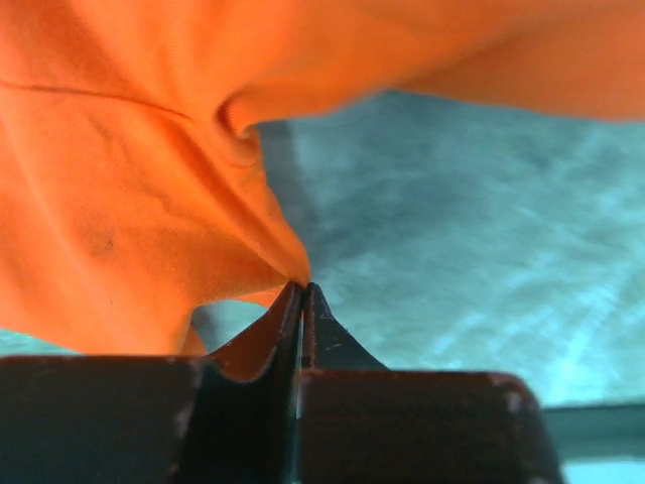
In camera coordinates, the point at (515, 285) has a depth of 0.176 m.
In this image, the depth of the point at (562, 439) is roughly 0.306 m.
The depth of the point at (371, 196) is 0.136 m.
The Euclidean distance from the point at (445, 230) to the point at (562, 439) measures 0.265 m.
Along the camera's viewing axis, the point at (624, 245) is 0.161 m out.
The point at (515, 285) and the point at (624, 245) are 0.045 m apart.
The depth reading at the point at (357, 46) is 0.097 m.
